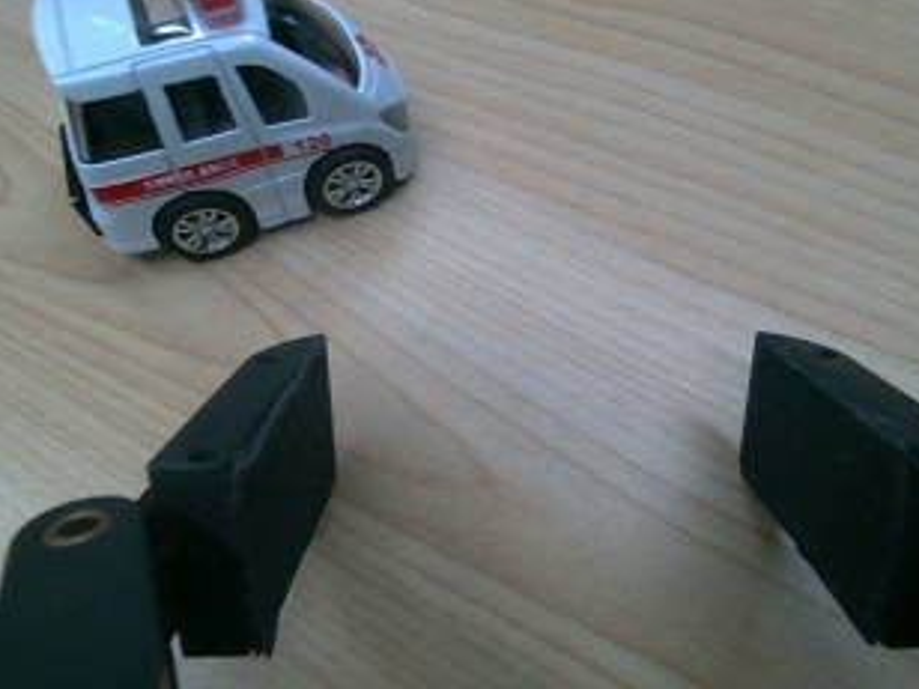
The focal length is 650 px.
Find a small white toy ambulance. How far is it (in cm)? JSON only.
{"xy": [234, 129], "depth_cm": 11.1}
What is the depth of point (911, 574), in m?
0.063
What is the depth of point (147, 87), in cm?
10.3
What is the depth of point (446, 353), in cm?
11.7
